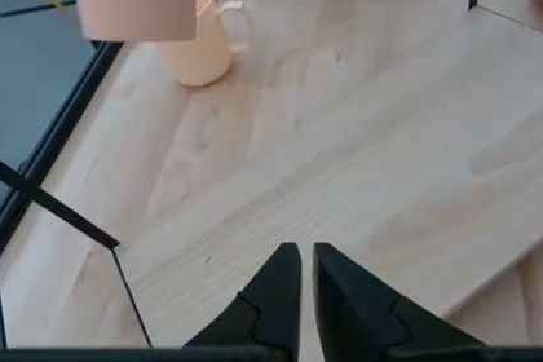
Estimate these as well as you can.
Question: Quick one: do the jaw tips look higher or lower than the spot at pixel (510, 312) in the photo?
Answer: higher

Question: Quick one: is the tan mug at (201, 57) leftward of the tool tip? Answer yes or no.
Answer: yes

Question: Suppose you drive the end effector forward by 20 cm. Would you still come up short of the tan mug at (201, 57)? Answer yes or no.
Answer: yes

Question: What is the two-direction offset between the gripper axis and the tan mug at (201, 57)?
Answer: left by 8.9 cm, up by 3.6 cm

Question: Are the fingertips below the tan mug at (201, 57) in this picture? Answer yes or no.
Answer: yes

